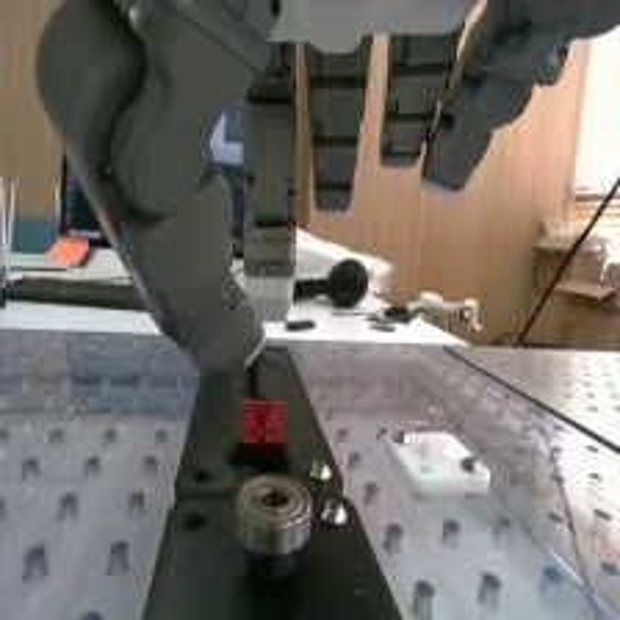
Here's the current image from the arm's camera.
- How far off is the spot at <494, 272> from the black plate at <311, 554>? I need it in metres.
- About 3.24 m
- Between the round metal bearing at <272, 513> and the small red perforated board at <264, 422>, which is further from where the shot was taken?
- The small red perforated board
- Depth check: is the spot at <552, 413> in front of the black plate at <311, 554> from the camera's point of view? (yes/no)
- No
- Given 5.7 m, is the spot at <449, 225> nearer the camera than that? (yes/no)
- Yes
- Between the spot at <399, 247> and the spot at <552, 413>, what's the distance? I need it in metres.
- About 2.57 m
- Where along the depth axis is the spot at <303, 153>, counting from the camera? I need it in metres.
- About 2.72 m
